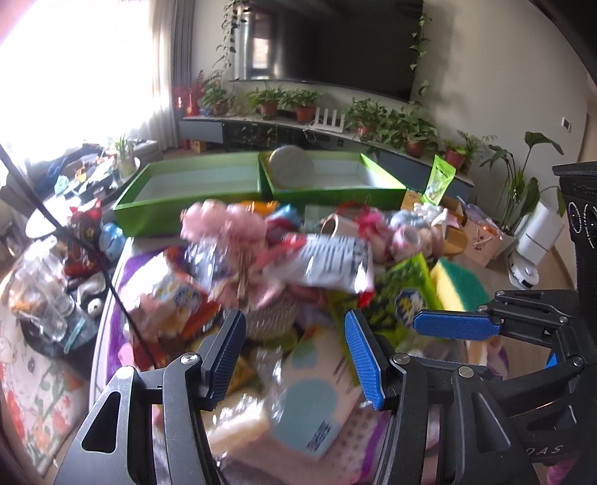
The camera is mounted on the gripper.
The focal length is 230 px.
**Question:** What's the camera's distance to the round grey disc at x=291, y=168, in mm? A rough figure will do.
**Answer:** 494

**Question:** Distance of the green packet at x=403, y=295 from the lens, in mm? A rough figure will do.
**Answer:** 222

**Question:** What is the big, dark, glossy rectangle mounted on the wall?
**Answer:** It is a television.

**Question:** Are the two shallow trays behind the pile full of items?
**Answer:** No, they are almost empty.

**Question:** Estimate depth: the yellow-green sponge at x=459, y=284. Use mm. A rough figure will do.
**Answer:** 193

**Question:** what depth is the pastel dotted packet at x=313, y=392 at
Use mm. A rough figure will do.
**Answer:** 189

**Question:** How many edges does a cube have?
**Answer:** A cube has twelve edges.

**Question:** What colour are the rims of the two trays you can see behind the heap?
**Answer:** The rims of the trays are green.

